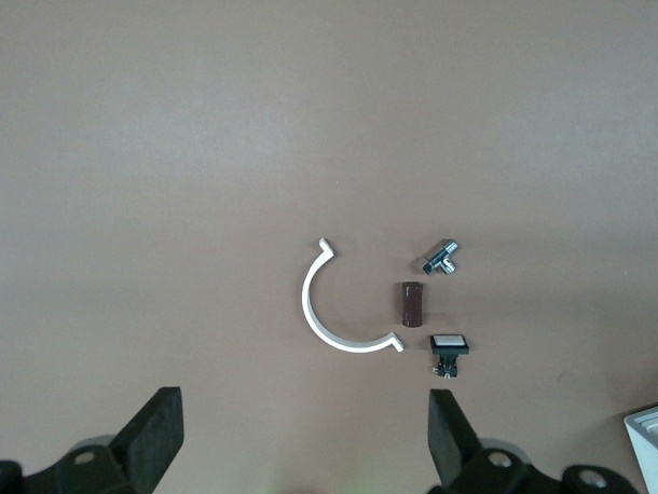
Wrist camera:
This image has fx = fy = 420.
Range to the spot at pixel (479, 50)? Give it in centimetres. About 55.0 centimetres
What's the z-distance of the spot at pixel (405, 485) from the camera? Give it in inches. About 26.0 inches
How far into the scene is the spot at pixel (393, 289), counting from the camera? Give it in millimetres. About 610 millimetres
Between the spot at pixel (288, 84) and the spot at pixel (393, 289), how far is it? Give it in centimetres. About 32.3 centimetres
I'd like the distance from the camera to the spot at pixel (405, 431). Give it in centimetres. About 64.5 centimetres
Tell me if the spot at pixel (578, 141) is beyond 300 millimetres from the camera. Yes
